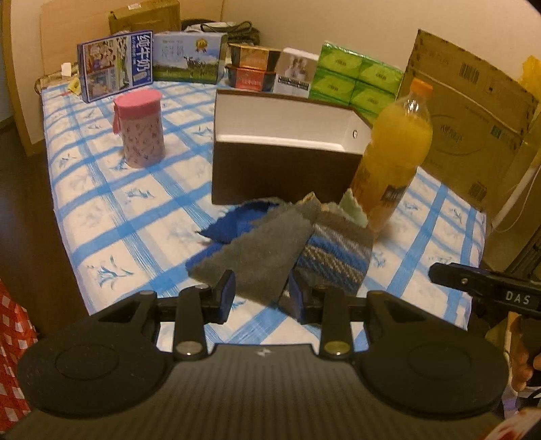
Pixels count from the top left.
Input: quick q: the orange juice bottle at pixel (396, 149) under 40 cm from the cam?
Output: Yes.
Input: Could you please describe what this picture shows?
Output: A black gripper reaches over a table with a patterned cloth, where folded dark fabrics lie in front of an open box, a yellow bottle, a pink container and several other boxes.
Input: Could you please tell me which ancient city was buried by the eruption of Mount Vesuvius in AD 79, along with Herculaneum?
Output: Pompeii
Input: Camera distance of the grey swatch at pixel (257, 254)? (in centimetres)
Output: 30.8 cm.
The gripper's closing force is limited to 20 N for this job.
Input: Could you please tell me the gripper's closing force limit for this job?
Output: The closing force is limited to 20 N.
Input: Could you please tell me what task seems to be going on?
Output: Handling or sorting folded fabrics
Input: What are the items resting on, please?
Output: A table with a blue and white patterned cloth
Input: Is the large cardboard box at pixel (467, 125) more distant from the camera than 90 cm?
Output: No.
Input: Where along the depth axis is the pink canister at pixel (140, 132), counting from the camera? (in centimetres)
Output: 40.6 cm.
